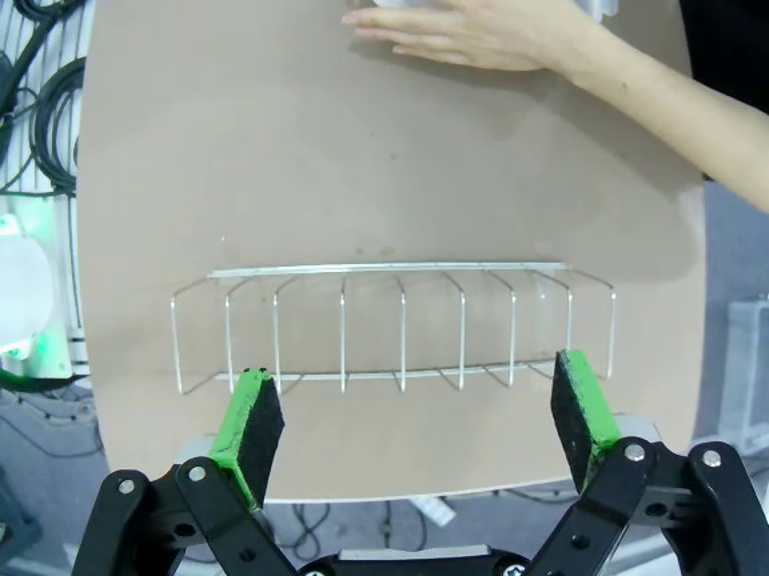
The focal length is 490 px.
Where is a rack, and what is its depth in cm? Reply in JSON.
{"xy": [553, 275], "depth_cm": 41.2}
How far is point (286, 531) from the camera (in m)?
1.291
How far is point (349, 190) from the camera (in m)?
0.387
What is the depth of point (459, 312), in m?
0.402
